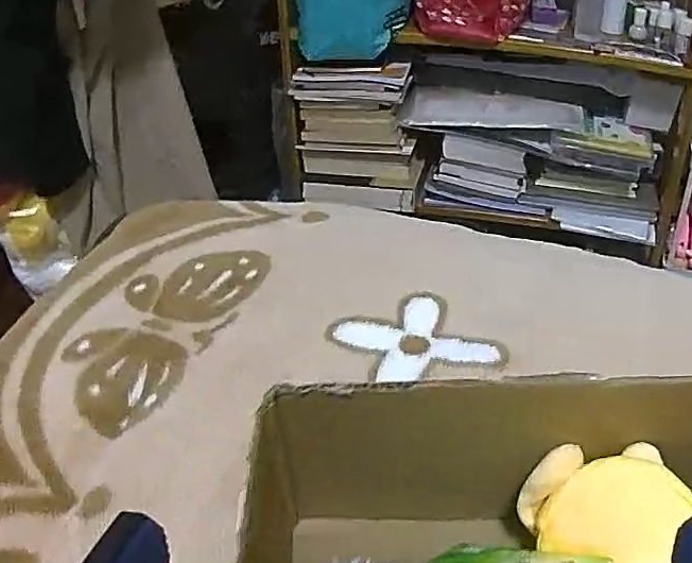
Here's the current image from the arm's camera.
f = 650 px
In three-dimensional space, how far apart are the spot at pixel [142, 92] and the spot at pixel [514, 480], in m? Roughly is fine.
0.96 m or so.
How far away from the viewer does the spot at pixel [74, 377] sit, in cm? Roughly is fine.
43 cm.
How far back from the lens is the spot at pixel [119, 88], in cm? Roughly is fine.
103 cm from the camera.
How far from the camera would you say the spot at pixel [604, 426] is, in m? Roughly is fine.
Roughly 0.25 m.
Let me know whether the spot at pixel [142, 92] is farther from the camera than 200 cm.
Nope.
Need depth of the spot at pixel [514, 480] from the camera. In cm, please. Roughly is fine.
The spot at pixel [514, 480] sits about 28 cm away.
